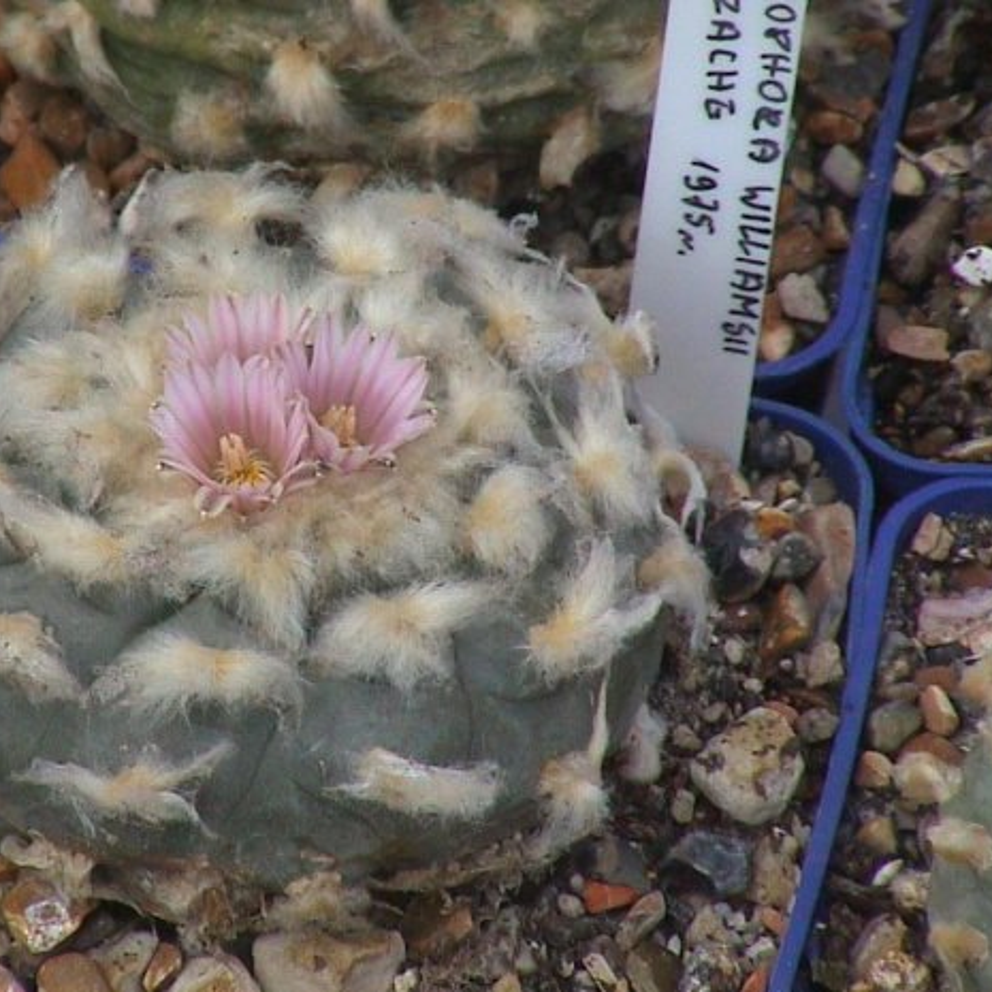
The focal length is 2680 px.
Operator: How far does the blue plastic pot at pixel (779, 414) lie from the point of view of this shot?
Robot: 12.0 inches
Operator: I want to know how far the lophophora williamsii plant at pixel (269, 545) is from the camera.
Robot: 9.3 inches
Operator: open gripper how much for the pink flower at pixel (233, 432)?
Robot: 0.6 inches
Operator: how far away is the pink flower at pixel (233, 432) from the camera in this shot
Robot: 9.6 inches
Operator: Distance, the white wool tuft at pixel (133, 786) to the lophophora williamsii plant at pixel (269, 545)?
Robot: 1.0 inches
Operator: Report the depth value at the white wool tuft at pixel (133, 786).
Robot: 9.3 inches
